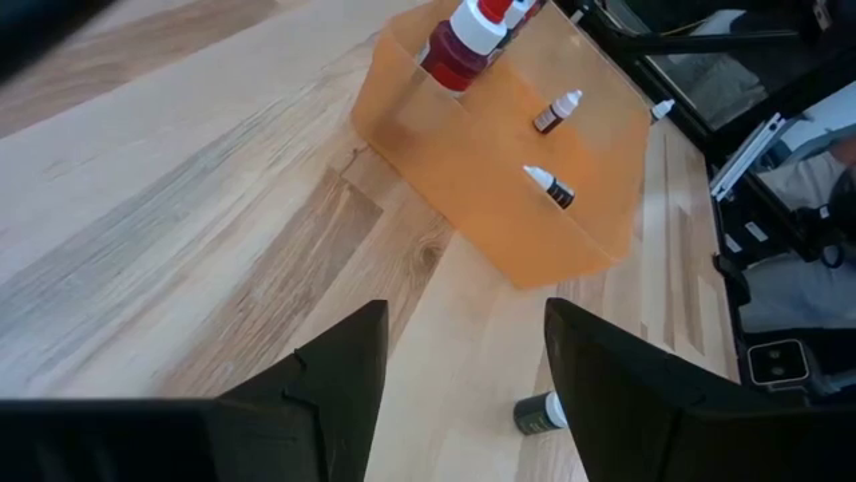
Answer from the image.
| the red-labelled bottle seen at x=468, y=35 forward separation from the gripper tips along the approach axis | 14.1 centimeters |
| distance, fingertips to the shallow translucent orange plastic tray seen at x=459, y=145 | 14.7 centimeters |
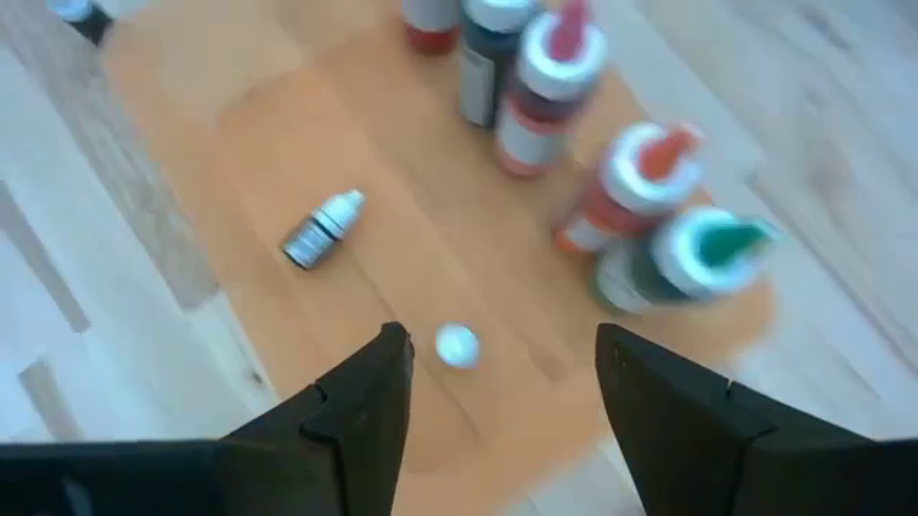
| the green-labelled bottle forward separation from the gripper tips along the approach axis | 4.7 centimeters |
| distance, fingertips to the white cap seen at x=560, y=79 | 10.3 centimeters |
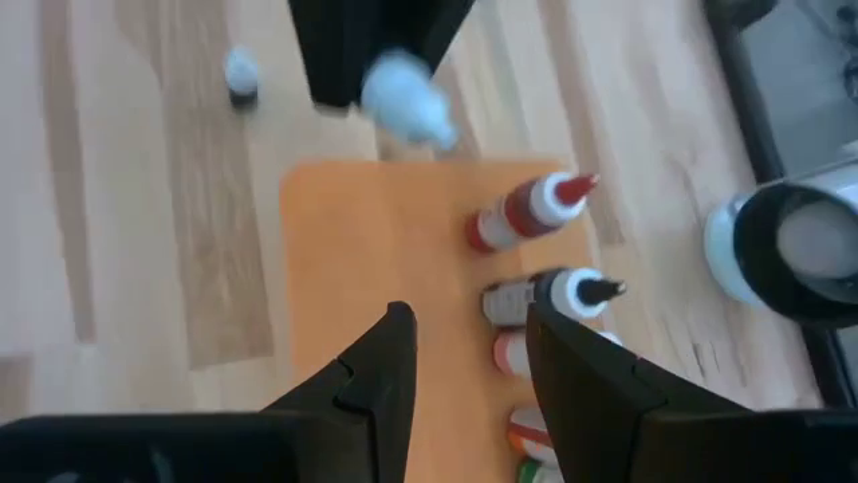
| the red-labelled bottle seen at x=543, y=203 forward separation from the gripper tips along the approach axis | 13.8 centimeters |
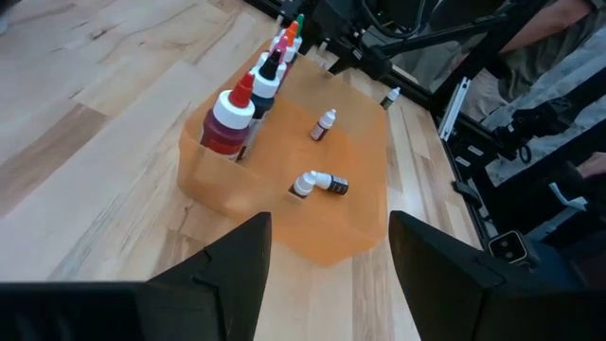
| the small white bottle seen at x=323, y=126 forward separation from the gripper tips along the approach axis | 30.6 centimeters |
